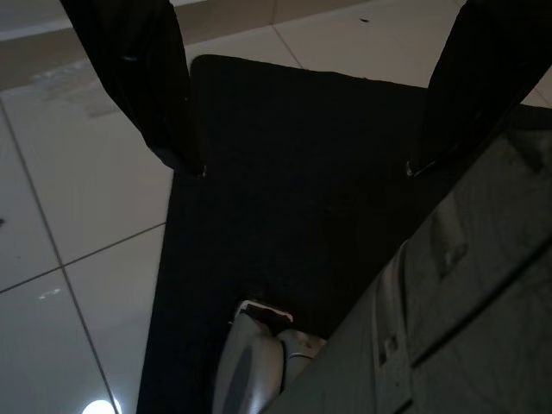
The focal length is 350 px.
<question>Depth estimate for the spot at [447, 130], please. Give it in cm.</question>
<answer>roughly 9 cm</answer>
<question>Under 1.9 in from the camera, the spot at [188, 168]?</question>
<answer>no</answer>
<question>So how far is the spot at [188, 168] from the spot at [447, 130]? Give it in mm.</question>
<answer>roughly 70 mm</answer>
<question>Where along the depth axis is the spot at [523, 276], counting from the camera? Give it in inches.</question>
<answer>roughly 3 in</answer>
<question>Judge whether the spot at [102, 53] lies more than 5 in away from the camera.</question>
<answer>no</answer>
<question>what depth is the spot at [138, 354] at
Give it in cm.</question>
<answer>roughly 56 cm</answer>
